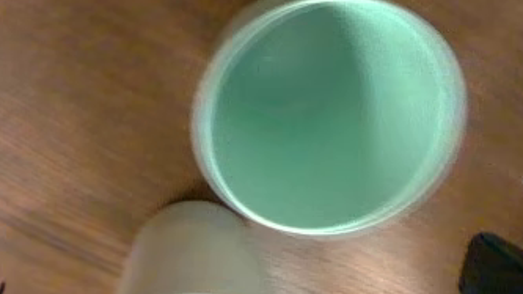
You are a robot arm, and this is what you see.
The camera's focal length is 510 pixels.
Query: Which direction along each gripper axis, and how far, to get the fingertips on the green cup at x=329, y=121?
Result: 4.2 centimeters right, then 4.2 centimeters down, then 12.4 centimeters forward
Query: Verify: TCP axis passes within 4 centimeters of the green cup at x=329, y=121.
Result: No
